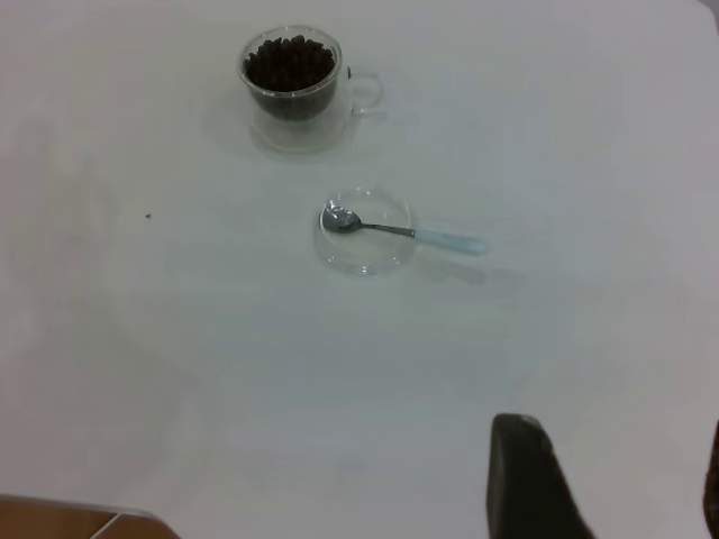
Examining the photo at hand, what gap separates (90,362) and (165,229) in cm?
12.7

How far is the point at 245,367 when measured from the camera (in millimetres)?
508

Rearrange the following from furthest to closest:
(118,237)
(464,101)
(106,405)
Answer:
(464,101), (118,237), (106,405)

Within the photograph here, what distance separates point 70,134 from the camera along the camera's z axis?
25.21 inches

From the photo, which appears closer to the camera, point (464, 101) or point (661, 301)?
point (661, 301)

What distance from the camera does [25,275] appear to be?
559 millimetres

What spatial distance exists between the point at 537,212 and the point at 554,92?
143 mm

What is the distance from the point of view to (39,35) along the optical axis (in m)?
0.718

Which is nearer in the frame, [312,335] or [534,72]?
[312,335]

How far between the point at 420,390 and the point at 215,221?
0.227 metres

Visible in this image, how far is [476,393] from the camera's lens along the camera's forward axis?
1.609 ft

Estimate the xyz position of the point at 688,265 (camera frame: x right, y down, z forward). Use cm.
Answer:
(26.2, -0.8, 54.0)

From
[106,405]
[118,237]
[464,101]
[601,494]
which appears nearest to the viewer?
[601,494]

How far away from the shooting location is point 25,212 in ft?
1.946

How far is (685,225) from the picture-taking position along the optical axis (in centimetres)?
56.0

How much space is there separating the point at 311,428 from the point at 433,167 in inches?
10.07

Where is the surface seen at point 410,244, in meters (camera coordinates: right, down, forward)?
(0.047, -0.026, 0.560)

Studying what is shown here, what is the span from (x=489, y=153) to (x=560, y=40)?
0.164 meters

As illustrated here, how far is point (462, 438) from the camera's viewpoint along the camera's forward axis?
47.4 cm

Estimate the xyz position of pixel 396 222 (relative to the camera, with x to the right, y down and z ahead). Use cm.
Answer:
(3.6, -4.5, 57.2)

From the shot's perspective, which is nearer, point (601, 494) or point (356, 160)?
point (601, 494)

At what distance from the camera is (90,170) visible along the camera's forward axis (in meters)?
0.616

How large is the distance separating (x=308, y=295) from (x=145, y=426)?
15.3 centimetres
